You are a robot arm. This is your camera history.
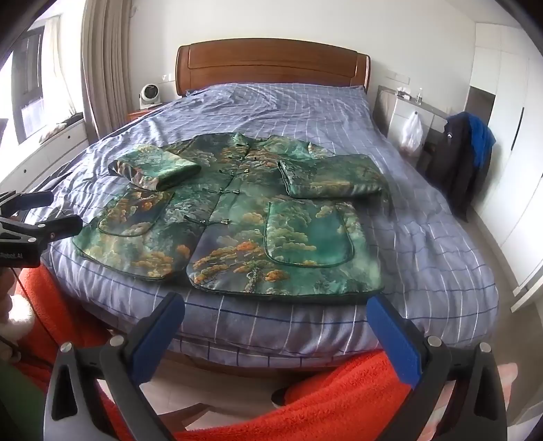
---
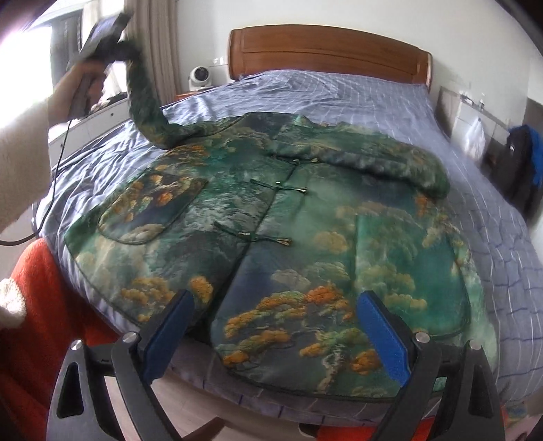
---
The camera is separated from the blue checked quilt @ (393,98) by 45.3 in.
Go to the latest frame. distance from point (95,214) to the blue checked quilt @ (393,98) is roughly 66.3 in
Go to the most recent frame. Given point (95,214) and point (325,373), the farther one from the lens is point (95,214).
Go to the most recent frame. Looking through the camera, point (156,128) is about 14.6 in away.
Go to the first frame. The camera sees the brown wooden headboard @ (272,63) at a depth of 59.7 in.
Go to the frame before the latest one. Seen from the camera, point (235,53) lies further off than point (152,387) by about 38.1 in.
